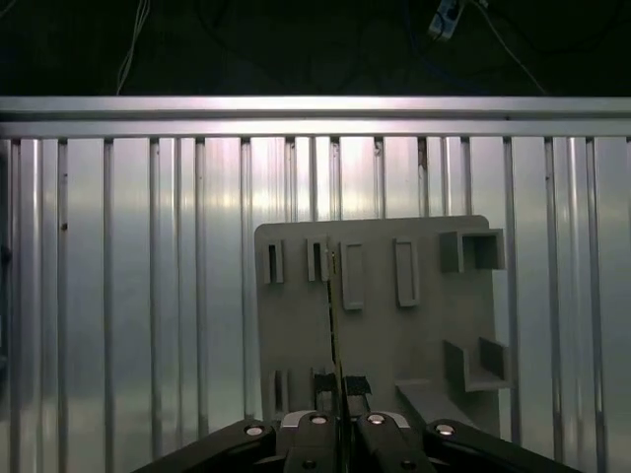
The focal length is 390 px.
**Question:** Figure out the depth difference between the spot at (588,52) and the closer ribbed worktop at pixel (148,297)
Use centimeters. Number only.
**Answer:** 88.8

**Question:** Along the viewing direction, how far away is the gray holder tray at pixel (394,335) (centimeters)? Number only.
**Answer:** 33.6

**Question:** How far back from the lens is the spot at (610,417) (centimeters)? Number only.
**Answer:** 34.9

